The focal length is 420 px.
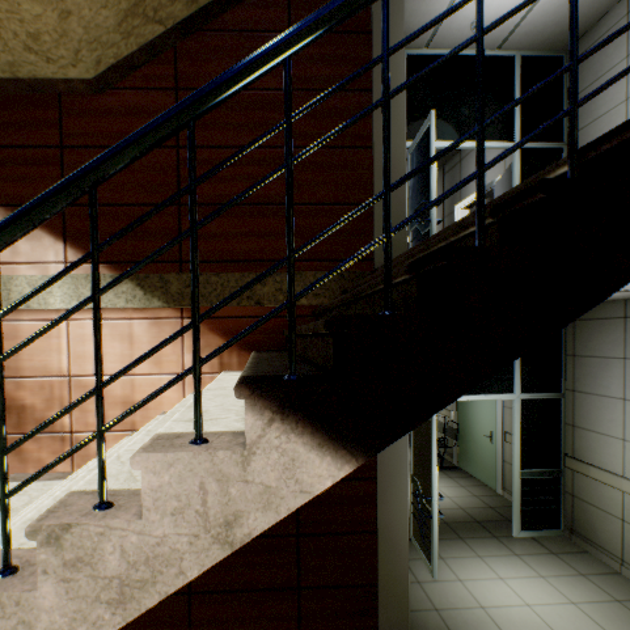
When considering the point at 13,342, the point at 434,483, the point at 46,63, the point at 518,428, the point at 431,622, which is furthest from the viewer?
the point at 518,428

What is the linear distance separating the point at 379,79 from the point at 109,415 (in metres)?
3.84

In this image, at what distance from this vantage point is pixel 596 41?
19.6 feet

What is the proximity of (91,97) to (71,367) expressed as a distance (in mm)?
2361

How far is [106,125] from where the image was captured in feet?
12.1

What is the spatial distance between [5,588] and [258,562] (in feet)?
10.2

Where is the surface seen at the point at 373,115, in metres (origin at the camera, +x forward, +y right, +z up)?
(3.97, 0.49, 1.74)

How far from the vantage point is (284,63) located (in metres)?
1.22

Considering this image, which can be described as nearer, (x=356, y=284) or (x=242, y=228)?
(x=356, y=284)

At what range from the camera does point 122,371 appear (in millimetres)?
1110

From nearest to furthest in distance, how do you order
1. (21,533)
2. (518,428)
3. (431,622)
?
(21,533), (431,622), (518,428)

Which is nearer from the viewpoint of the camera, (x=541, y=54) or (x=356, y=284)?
(x=356, y=284)

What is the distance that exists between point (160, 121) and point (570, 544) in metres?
7.15

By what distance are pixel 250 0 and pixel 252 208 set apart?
5.94 feet

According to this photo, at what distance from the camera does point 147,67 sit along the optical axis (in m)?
3.75

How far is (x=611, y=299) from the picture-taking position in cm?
522

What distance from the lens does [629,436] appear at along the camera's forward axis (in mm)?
5172

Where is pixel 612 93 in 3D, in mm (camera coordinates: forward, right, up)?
(5676, 3542, 2626)

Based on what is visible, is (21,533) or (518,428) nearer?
(21,533)

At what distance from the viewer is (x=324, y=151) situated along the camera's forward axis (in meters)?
3.92

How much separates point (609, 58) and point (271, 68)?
6291 mm

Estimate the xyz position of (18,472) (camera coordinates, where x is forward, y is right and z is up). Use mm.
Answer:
(3389, -2636, -1400)

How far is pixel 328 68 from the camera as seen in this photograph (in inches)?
156
